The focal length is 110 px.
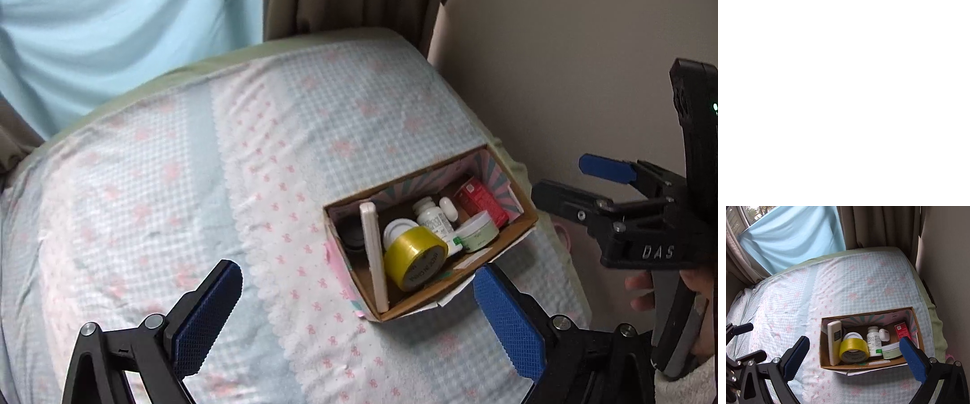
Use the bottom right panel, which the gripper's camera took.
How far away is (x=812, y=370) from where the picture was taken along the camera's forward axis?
1.209 ft

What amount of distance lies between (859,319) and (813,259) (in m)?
0.67

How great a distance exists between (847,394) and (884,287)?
48.9cm

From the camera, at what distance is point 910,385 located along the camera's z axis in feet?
0.80

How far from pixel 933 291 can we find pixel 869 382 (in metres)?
0.66

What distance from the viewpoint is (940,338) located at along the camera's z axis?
302 mm

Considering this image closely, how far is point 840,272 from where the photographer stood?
606mm

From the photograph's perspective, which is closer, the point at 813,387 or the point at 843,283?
the point at 813,387

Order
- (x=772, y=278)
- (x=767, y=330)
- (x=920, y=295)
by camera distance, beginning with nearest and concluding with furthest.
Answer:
1. (x=920, y=295)
2. (x=767, y=330)
3. (x=772, y=278)

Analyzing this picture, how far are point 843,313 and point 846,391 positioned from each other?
330 millimetres

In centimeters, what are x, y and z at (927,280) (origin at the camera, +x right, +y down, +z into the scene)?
(56.8, -17.8, 59.4)

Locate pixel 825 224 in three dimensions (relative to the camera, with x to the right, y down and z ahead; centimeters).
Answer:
(-20.4, -69.8, 71.0)

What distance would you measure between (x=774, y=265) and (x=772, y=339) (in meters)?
0.99

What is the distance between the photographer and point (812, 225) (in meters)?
0.70

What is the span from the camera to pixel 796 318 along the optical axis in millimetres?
525

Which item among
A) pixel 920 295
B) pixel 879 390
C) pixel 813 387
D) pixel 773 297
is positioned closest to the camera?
pixel 879 390

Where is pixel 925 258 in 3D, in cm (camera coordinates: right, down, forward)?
(54.3, -33.5, 55.6)

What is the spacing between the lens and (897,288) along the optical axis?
1.510 ft

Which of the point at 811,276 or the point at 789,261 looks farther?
the point at 789,261

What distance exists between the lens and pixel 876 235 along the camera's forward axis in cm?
64.2

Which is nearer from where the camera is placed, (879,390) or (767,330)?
(879,390)

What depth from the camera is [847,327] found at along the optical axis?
421 millimetres

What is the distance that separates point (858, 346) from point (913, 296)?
0.33 meters
